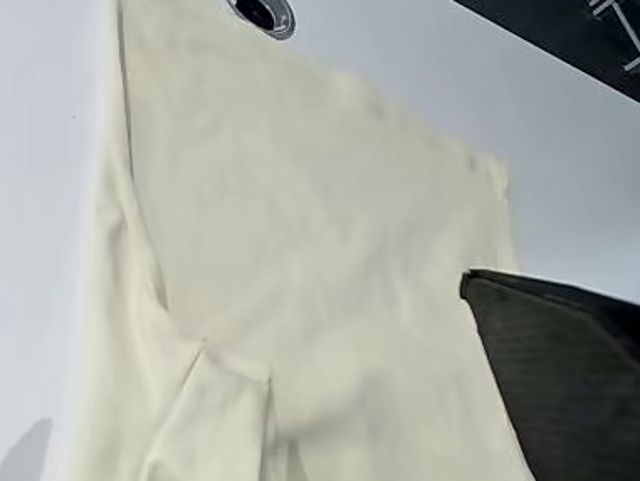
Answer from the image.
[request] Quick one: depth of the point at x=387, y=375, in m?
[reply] 0.253
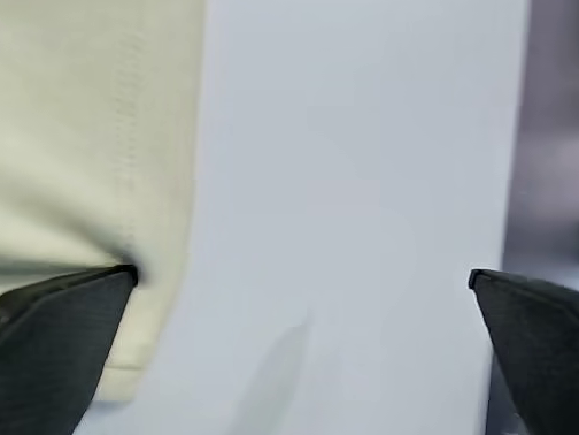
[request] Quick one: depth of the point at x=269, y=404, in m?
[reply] 0.133
